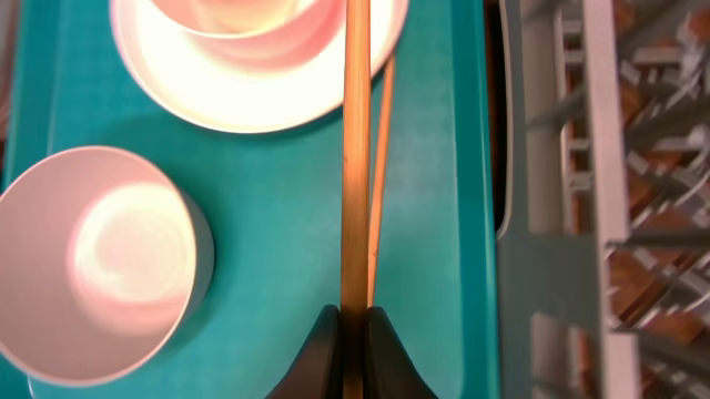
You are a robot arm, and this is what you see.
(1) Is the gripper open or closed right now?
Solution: Closed, around a thin stick
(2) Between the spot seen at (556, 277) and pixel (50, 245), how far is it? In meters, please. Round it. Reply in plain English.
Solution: Measured point to point, pixel (50, 245) and the spot seen at (556, 277) are 0.27 m apart.
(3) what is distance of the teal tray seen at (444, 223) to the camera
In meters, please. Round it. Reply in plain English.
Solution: The distance from the camera to the teal tray seen at (444, 223) is 0.22 m.
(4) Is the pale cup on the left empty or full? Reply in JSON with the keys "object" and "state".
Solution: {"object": "pale cup on the left", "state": "empty"}
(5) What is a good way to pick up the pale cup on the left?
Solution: Pinch its rim gently
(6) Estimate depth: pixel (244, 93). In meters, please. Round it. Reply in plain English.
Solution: Along the camera's viewing axis, pixel (244, 93) is 0.22 m out.
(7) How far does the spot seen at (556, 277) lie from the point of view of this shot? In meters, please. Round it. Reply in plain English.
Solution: The distance between the lens and the spot seen at (556, 277) is 0.14 m.
